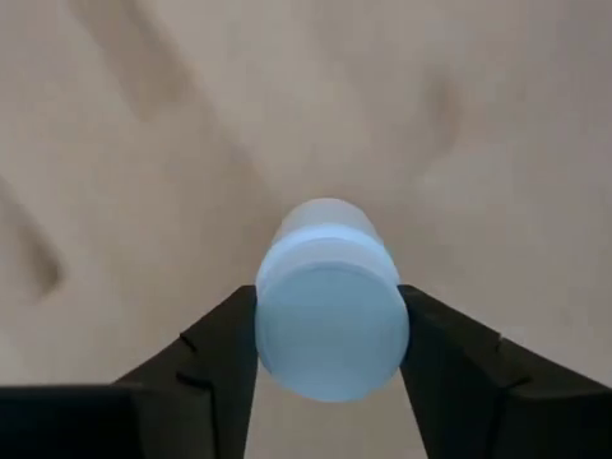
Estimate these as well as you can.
1. For this photo, is pixel [529, 100] or the pill bottle at pixel [329, 304] closer to the camera?
[A] pixel [529, 100]
[B] the pill bottle at pixel [329, 304]
B
2. Estimate the camera's range to pixel [72, 376].
[A] 18.2 inches
[B] 6.9 inches
[C] 11.2 inches
[D] 29.6 inches
B
3. Give me the range from the camera to pixel [309, 352].
[A] 3.7 inches
[B] 6.0 inches
[C] 9.9 inches
[D] 16.2 inches
A
